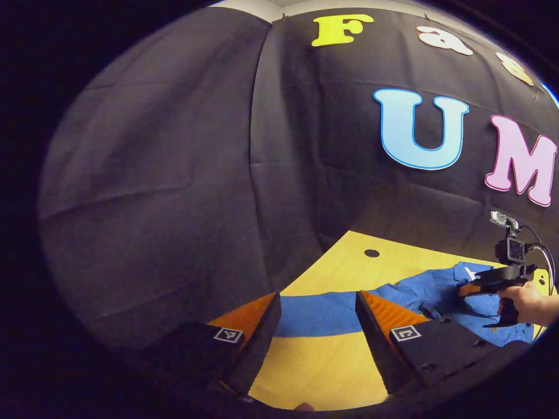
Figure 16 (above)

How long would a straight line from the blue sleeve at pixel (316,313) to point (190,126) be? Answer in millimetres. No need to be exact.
roughly 626 millimeters
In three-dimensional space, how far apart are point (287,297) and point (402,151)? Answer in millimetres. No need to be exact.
roughly 556 millimeters
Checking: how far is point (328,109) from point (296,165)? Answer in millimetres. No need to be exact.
roughly 269 millimeters
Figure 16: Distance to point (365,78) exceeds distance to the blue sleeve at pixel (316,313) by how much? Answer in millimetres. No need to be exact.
roughly 112 millimeters
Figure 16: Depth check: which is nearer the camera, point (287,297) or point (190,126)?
point (287,297)
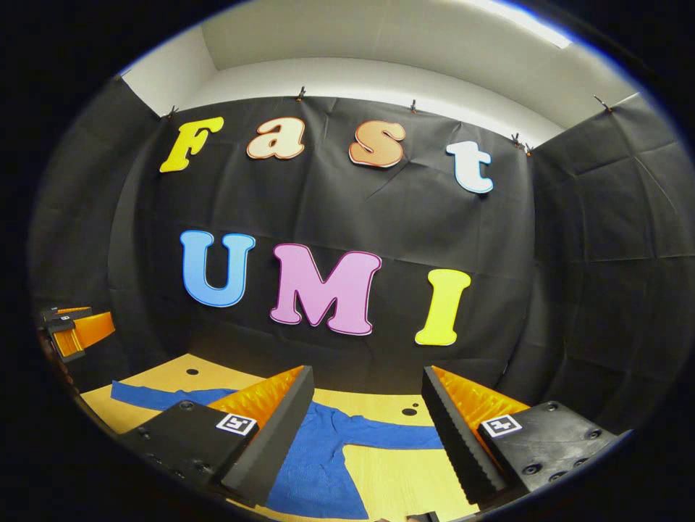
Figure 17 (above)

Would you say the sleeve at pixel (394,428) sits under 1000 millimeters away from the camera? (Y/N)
Y
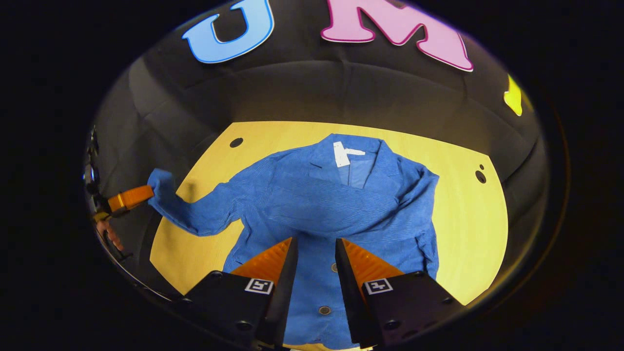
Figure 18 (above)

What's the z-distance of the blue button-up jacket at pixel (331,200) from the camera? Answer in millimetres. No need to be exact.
roughly 336 millimeters
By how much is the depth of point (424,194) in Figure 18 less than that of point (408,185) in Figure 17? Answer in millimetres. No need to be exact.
507 millimeters
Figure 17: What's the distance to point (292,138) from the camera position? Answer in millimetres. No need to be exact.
roughly 772 millimeters
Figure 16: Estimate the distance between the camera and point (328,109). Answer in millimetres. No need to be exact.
roughly 545 millimeters
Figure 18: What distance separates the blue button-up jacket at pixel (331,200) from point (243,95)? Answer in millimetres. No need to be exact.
roughly 491 millimeters
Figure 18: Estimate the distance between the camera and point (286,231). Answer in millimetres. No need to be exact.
roughly 299 millimeters
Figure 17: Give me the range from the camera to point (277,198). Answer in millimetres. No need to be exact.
roughly 774 millimeters
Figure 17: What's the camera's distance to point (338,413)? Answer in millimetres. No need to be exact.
roughly 626 millimeters
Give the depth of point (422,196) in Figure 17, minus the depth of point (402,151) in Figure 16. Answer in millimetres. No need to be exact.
319 millimeters
